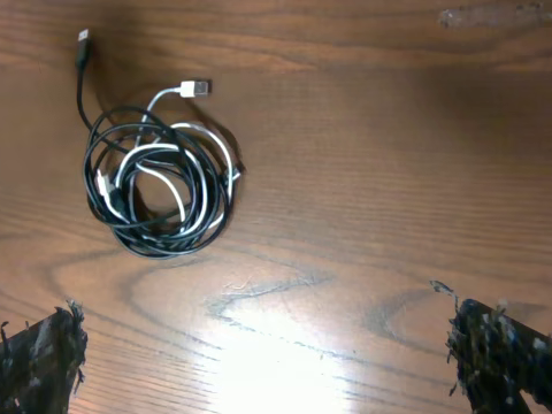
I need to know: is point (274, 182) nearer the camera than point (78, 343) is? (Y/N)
N
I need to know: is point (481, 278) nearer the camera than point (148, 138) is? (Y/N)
Y
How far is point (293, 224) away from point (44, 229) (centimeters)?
about 26.2 cm
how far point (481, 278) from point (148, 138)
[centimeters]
about 31.5 cm
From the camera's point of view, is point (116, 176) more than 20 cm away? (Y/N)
Y
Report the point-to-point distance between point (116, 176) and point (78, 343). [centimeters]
about 27.7 cm
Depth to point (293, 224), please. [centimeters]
about 32.9 cm
